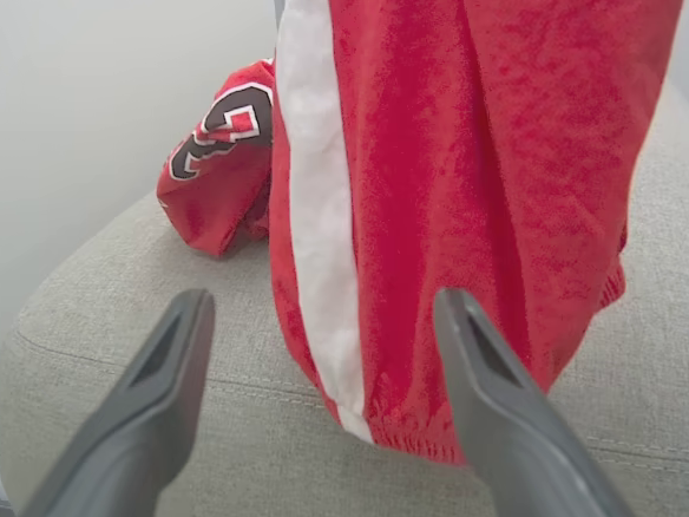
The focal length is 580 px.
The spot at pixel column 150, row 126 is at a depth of 0.96 meters.
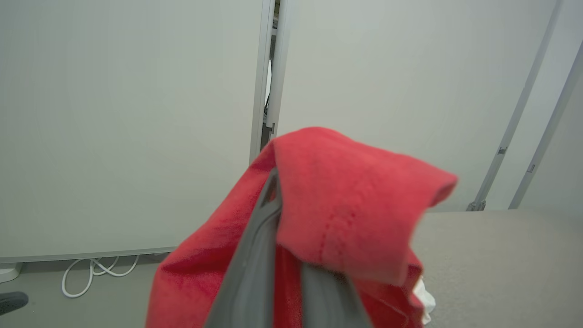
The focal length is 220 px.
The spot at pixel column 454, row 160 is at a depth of 0.96 meters.
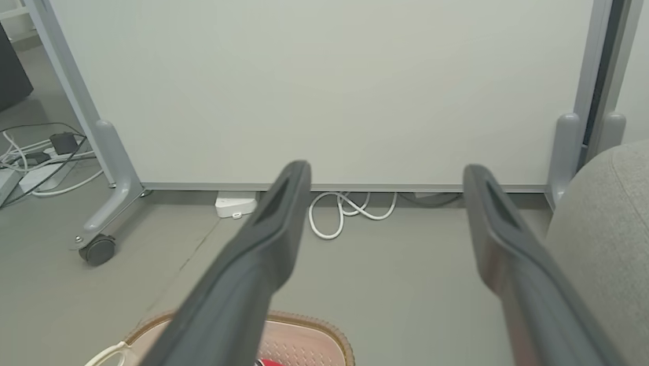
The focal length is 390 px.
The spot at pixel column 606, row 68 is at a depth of 0.58 meters.
